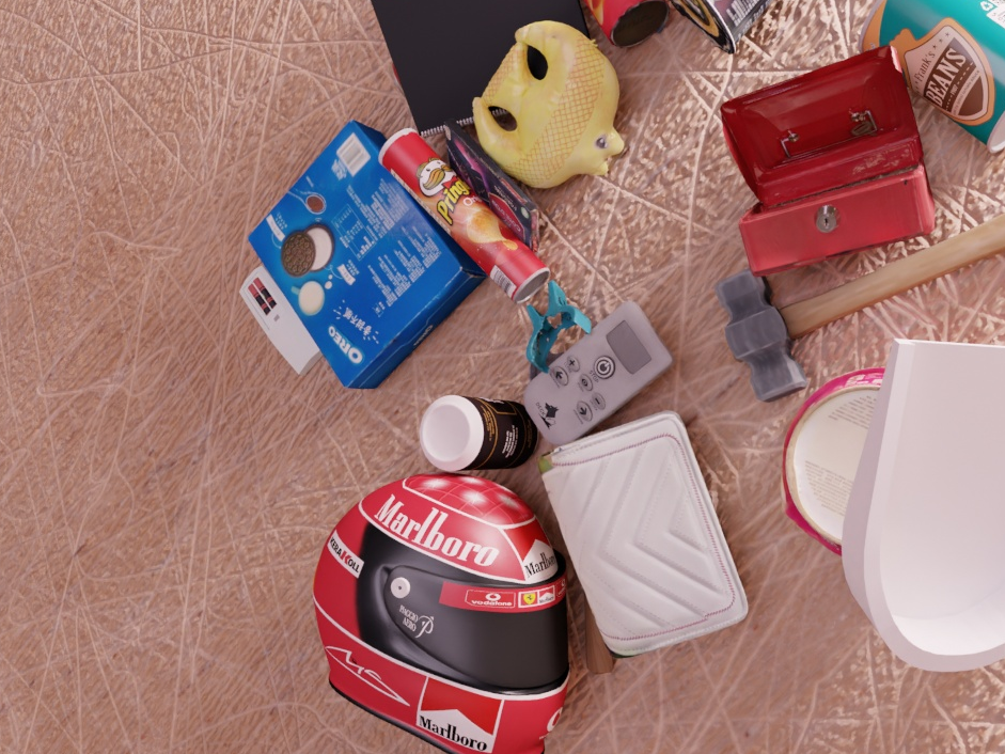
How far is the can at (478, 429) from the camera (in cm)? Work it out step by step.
Endpoints: (419, 434), (538, 434)
Physical span ≈ 11.9 cm
Span in pixels = 538 - 419 = 119 px
Focal length ≈ 980 px
Depth = focal length * physical span / span in pixels = 980 * 11.9 / 119 = 98.0 cm
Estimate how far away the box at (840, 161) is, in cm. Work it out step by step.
Endpoints: (738, 226), (928, 178)
Physical span ≈ 16.8 cm
Span in pixels = sqrt((928 - 738)^2 + (226 - 178)^2) = 196 px
Depth = focal length * physical span / span in pixels = 980 * 16.8 / 196 = 84.0 cm
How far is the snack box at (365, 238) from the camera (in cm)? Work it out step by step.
Endpoints: (299, 177), (419, 344)
Physical span ≈ 23.0 cm
Span in pixels = sqrt((419 - 299)^2 + (344 - 177)^2) = 206 px
Depth = focal length * physical span / span in pixels = 980 * 23.0 / 206 = 109.4 cm
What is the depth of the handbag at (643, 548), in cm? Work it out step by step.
Endpoints: (606, 429), (682, 642)
Physical span ≈ 20.6 cm
Span in pixels = sqrt((682 - 606)^2 + (642 - 429)^2) = 226 px
Depth = focal length * physical span / span in pixels = 980 * 20.6 / 226 = 89.3 cm
